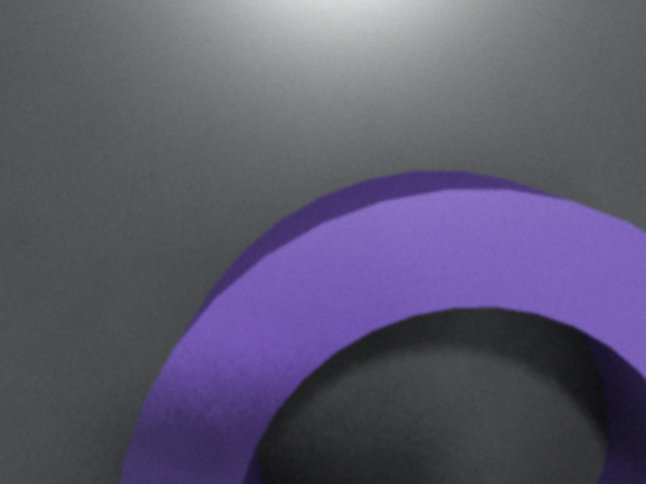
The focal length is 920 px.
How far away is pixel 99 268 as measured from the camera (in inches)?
7.43

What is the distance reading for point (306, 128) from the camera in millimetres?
185

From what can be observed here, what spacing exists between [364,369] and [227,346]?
56 millimetres

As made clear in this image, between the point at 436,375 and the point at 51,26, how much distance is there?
0.10 m

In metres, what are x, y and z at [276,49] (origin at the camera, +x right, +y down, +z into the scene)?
(-0.009, -0.038, 0.183)

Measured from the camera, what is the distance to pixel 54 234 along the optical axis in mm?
188

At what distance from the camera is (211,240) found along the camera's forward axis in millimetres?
188

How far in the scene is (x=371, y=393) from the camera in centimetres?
19.3

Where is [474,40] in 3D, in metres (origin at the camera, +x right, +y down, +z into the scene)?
(0.030, -0.041, 0.183)

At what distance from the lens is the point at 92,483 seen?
0.20m

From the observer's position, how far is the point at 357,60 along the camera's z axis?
0.601 feet

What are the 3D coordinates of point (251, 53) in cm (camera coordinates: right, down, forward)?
(-1.4, -3.7, 18.3)

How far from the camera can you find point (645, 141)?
0.18 metres

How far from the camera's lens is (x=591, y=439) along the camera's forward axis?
0.19m
